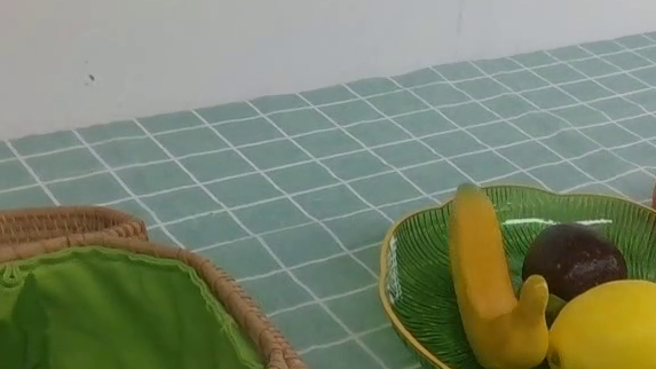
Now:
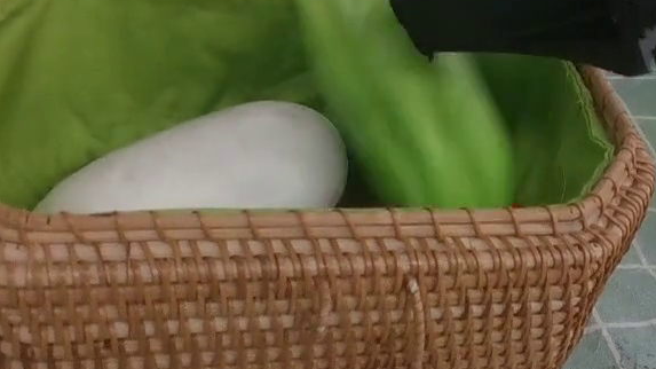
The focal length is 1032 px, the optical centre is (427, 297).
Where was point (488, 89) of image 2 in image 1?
[142, 335]
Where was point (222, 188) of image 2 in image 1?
out of view
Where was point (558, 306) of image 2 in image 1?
out of view
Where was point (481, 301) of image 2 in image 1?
out of view
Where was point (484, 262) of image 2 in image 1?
out of view
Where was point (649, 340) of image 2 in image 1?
out of view
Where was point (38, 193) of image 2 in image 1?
out of view
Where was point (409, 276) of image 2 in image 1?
out of view
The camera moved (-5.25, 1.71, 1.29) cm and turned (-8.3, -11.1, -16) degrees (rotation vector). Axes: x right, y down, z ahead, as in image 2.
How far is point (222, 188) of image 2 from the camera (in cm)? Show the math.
Match in image 1: out of view, so can't triangulate
Depth by eye ≈ 36.6 cm
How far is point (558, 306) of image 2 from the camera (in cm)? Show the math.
Match in image 1: out of view, so can't triangulate
Depth by eye ≈ 35.6 cm
